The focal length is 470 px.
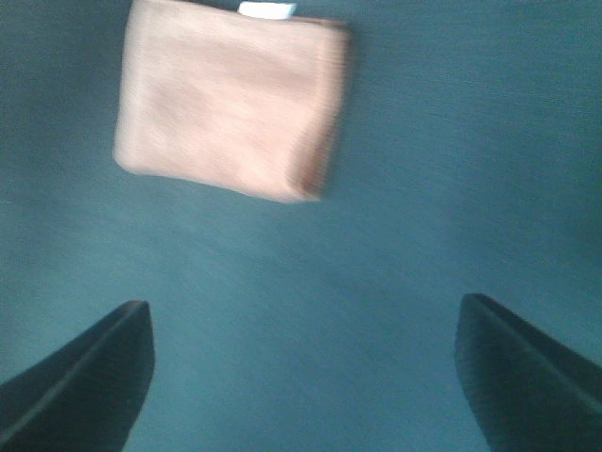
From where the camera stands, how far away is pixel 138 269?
1.361 feet

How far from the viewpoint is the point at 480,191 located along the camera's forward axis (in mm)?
328

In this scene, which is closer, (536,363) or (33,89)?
(536,363)

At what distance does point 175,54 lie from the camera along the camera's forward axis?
1.289ft

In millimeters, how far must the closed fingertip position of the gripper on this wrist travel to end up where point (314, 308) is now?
252

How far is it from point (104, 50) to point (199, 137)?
121 millimetres

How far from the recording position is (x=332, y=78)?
0.354m

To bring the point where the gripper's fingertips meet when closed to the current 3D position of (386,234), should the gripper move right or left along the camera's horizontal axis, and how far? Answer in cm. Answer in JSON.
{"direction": "right", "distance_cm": 6.3}

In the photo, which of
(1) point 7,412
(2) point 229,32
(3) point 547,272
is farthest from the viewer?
(2) point 229,32

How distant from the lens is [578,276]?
1.027 ft

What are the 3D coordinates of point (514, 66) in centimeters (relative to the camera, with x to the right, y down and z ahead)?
(14.2, -9.5, 31.6)

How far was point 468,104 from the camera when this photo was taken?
0.326 meters

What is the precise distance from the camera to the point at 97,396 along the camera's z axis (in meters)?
0.090

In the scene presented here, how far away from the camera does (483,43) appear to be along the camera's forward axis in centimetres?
32.1

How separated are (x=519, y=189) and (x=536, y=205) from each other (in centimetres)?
1.5

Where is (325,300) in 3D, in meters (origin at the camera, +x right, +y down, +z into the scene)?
(0.019, 0.071, 0.365)

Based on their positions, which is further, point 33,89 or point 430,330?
point 33,89

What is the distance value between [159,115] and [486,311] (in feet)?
1.150

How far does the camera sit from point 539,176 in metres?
0.316

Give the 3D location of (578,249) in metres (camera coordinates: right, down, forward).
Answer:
(0.182, 0.026, 0.312)

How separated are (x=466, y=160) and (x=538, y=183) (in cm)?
4.8

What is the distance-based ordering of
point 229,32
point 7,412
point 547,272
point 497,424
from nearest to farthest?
point 7,412
point 497,424
point 547,272
point 229,32

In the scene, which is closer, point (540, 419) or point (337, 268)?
point (540, 419)

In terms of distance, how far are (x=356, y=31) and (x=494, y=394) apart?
298 millimetres

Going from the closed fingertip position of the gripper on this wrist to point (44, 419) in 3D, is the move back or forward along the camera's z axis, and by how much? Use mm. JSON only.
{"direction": "back", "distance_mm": 49}

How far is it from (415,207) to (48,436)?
0.974ft

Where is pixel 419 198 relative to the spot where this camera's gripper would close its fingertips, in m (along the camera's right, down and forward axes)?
(0.085, -0.040, 0.220)
